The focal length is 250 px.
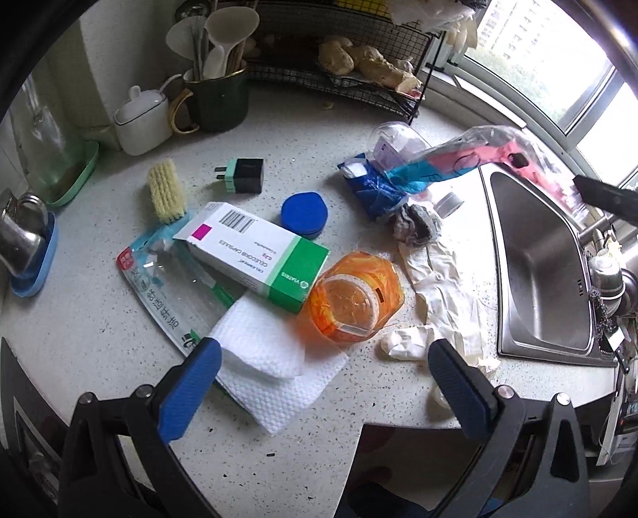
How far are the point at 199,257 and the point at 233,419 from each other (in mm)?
129

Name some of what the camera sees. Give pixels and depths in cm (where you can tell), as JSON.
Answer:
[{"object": "brush", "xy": [166, 191], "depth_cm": 18.8}, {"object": "wire rack", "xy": [359, 80]}, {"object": "blue lid", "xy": [304, 214], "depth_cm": 20.7}, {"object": "black charger", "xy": [243, 175], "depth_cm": 20.8}, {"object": "clear zip bag", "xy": [168, 287]}, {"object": "steel sink", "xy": [534, 259]}]

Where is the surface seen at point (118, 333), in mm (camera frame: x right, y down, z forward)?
(-179, 59, 153)

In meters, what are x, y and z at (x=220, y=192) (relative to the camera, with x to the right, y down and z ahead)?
(-0.103, -0.075, 0.224)

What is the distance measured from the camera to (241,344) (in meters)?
0.136

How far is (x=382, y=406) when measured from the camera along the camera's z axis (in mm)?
171

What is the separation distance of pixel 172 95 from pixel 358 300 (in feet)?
1.009

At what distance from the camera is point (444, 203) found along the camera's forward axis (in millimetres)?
230

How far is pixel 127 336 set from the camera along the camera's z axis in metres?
0.154

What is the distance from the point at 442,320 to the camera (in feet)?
0.654

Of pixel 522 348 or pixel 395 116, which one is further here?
pixel 395 116

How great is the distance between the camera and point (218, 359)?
0.103m

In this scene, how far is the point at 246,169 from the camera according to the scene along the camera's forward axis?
0.690 ft

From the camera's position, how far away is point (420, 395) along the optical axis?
0.178 m

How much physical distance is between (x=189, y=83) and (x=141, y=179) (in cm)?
12.4

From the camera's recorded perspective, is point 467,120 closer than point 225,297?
No

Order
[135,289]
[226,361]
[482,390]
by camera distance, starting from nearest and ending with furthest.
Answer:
[482,390] → [226,361] → [135,289]

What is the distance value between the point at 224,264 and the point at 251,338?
5.8 cm
